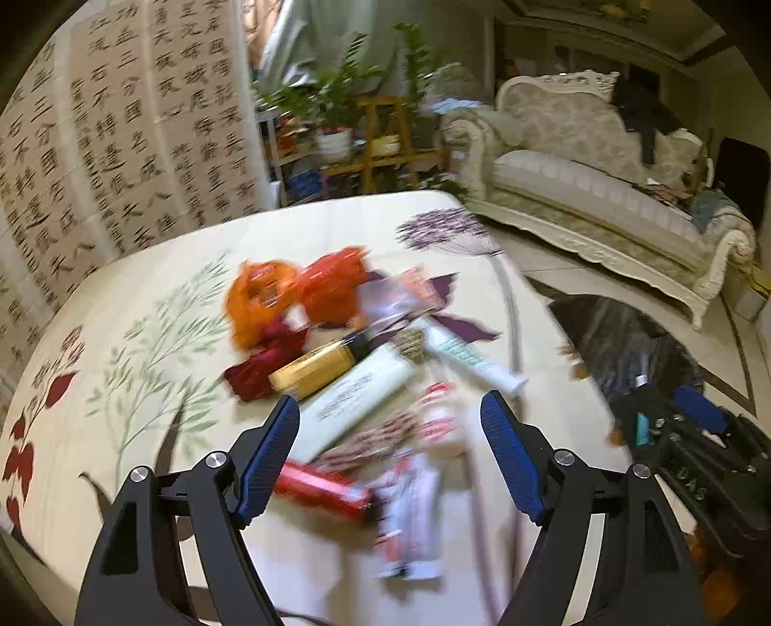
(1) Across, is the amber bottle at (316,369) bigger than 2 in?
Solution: no
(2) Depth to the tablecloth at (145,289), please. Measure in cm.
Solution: approximately 30.0 cm
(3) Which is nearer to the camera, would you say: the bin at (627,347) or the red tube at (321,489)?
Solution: the red tube
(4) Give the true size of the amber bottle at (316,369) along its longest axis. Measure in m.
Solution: approximately 0.070 m
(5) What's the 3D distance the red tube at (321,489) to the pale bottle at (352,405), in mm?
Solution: approximately 58 mm
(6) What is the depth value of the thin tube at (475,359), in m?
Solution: approximately 0.187 m
